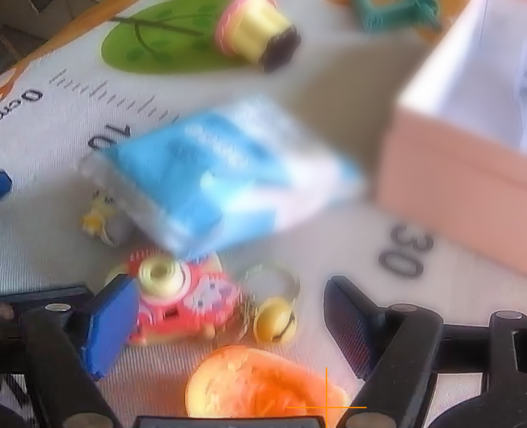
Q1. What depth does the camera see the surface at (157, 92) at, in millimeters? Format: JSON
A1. {"value_mm": 334}

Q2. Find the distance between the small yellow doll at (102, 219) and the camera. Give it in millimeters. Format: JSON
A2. {"value_mm": 232}

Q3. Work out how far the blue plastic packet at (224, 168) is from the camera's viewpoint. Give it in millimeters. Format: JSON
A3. {"value_mm": 211}

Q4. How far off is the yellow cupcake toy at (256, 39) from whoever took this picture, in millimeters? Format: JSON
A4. {"value_mm": 315}

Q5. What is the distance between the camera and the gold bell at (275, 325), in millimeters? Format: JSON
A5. {"value_mm": 196}

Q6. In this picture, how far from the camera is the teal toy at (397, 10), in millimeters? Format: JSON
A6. {"value_mm": 357}

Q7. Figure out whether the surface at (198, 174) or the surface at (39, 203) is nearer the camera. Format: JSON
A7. {"value": "surface at (198, 174)"}

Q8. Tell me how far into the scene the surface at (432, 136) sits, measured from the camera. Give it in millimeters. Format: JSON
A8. {"value_mm": 199}

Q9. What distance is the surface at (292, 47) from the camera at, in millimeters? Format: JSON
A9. {"value_mm": 331}

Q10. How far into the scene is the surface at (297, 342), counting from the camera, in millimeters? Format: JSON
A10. {"value_mm": 208}

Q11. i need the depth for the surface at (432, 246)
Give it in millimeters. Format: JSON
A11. {"value_mm": 233}

